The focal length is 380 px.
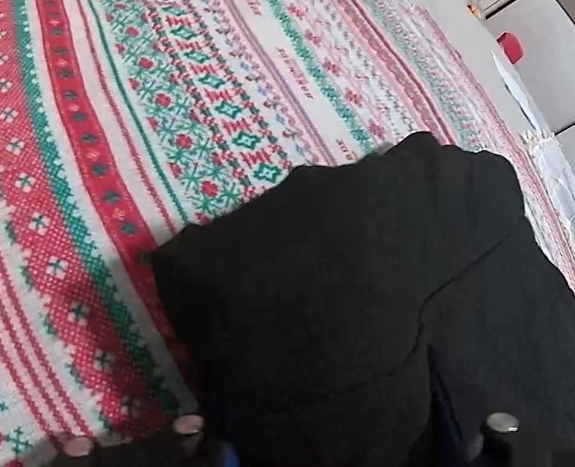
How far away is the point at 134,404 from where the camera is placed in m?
0.09

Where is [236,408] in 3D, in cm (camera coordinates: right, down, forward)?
(-1.4, 4.3, 8.7)

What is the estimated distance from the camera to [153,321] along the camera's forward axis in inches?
4.29

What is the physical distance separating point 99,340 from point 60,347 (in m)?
0.01

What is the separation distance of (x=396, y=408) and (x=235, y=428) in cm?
4.1

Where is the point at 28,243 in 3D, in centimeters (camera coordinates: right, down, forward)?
(-7.8, 0.0, 9.4)

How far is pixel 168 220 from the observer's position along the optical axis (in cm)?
12.7

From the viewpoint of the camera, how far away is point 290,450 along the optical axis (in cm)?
8.3

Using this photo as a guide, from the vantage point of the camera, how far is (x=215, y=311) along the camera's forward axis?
0.10 meters

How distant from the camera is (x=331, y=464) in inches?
3.17

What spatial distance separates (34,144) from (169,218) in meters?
0.06

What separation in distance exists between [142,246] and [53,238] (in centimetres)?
3.0

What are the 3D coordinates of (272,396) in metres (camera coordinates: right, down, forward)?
(-0.005, 0.039, 0.087)

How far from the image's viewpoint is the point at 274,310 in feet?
0.31

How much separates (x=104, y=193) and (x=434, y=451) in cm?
12.5

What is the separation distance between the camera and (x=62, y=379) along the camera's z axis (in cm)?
8.5

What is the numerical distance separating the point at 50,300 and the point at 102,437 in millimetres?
40

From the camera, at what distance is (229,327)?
0.307 feet
